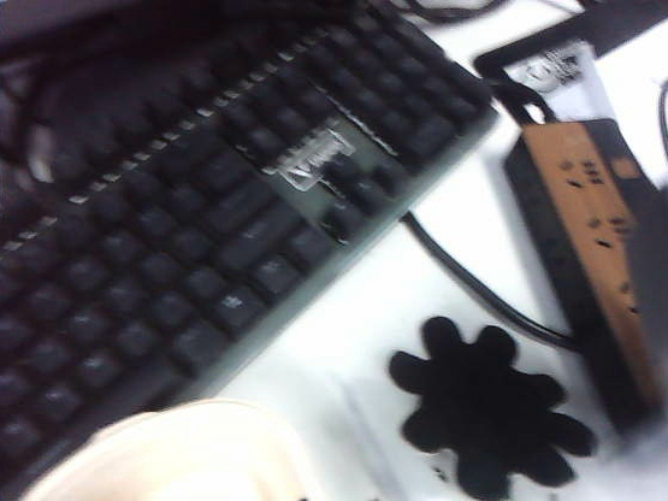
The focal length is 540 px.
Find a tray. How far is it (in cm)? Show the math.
Position in the image: (106, 469)
Opposite edges: (29, 488), (320, 488)
Size in the image = 320 - 29 = 291 px
True size ≈ 10.8 cm
Depth = focal length * true size / size in the image = 540 * 10.8 / 291 = 20.0 cm
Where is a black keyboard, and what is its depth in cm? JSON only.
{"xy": [178, 241], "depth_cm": 26.1}
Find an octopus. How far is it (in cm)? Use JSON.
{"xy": [486, 408], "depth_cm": 24.0}
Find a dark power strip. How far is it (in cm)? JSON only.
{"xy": [598, 241], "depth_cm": 30.8}
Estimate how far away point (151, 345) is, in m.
0.24
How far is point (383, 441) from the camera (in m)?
0.28
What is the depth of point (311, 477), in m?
0.22
